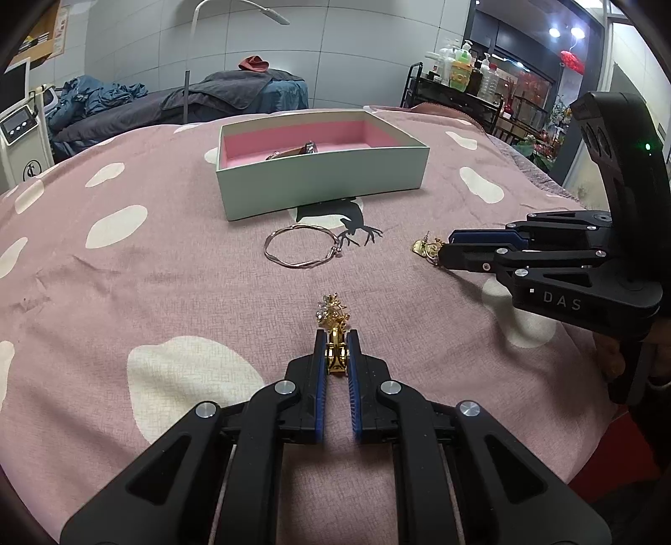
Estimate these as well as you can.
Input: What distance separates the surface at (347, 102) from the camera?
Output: I'd estimate 1229 mm.
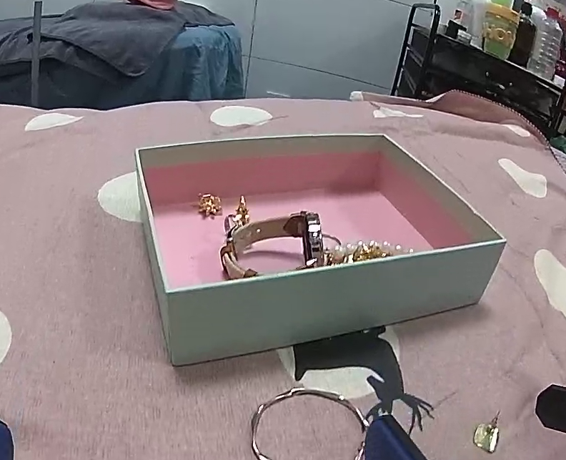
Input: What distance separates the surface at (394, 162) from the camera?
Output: I'd estimate 342 mm.
